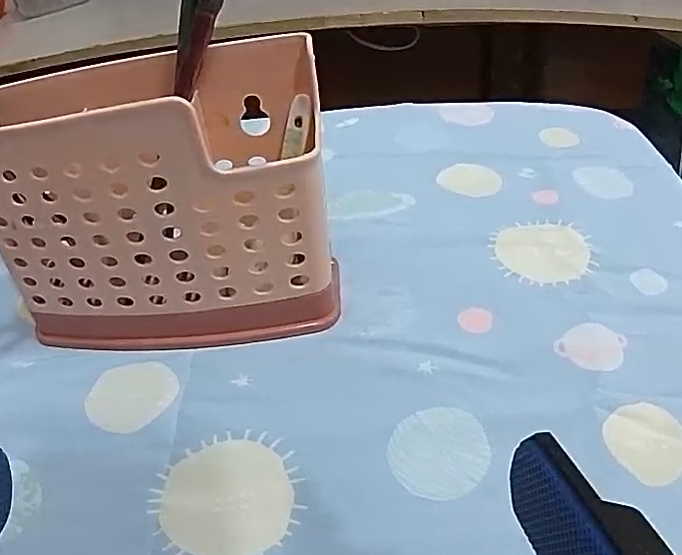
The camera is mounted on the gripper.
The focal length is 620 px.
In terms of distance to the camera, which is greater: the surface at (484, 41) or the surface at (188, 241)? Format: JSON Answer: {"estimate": "surface at (484, 41)"}
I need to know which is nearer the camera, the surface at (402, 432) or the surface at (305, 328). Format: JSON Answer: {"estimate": "surface at (402, 432)"}
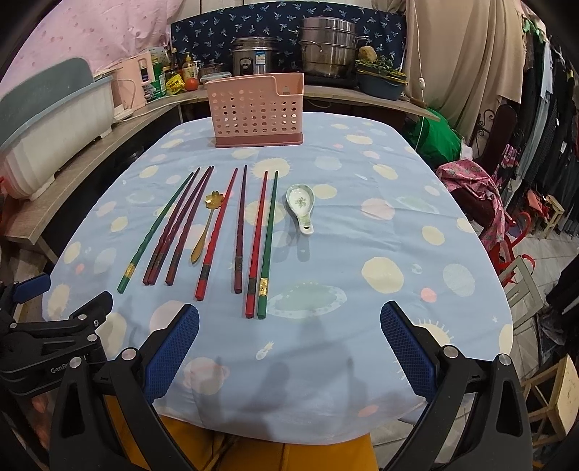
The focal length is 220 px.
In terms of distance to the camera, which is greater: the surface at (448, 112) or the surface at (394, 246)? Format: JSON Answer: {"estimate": "surface at (448, 112)"}
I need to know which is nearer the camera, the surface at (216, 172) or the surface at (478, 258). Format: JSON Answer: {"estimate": "surface at (478, 258)"}
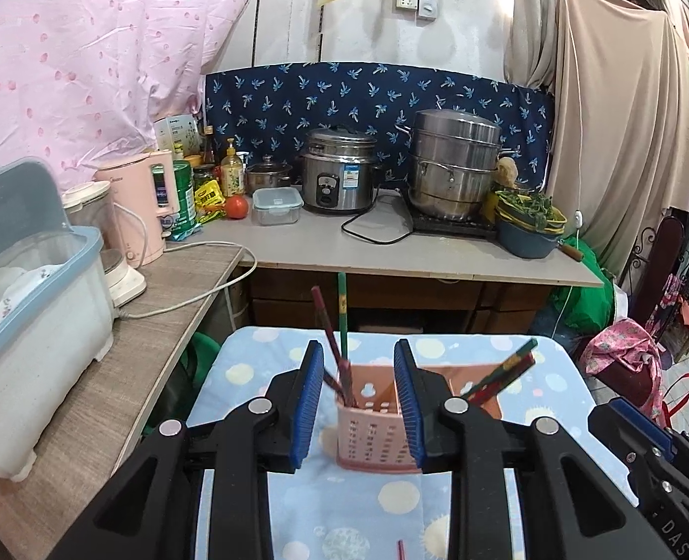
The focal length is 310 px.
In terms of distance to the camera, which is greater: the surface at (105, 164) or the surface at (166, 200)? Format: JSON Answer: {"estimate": "surface at (166, 200)"}
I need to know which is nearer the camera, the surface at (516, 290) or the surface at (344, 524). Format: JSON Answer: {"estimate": "surface at (344, 524)"}
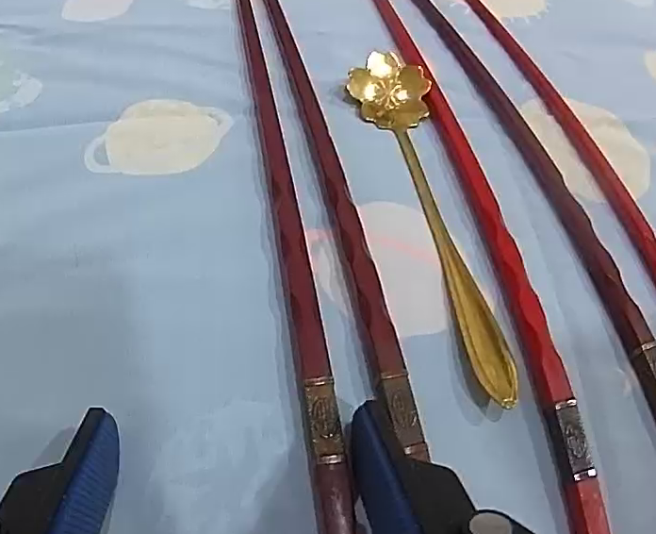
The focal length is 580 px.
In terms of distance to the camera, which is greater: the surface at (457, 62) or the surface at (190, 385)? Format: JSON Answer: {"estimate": "surface at (457, 62)"}
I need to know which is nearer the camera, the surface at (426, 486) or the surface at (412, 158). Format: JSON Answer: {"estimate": "surface at (426, 486)"}
